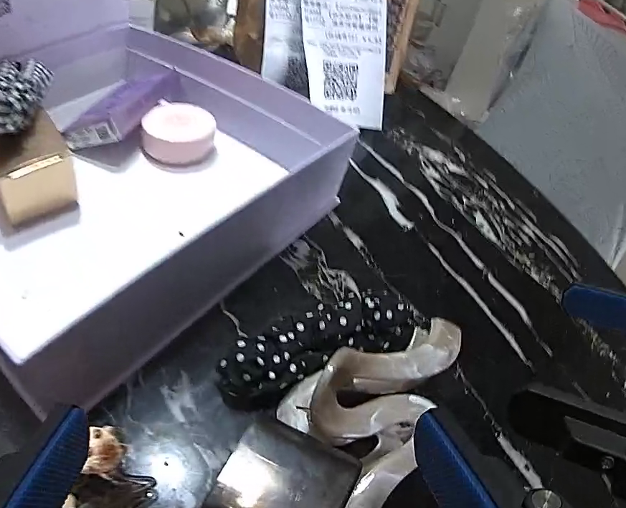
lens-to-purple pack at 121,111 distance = 9.8 in
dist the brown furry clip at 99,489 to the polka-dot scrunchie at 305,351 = 4.0 in
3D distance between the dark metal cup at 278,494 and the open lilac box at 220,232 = 4.1 in
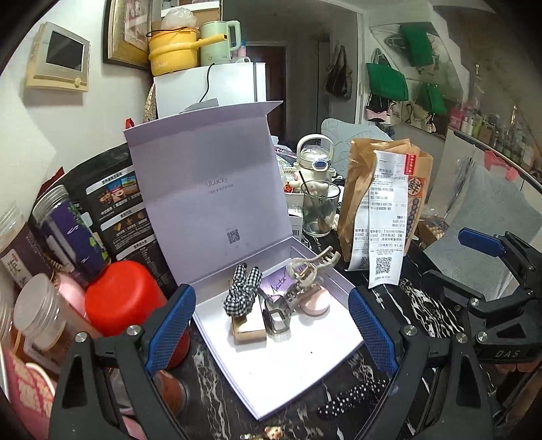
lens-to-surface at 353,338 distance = 10.7 in
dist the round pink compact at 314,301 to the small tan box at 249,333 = 4.5 in
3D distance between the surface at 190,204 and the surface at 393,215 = 13.1 in
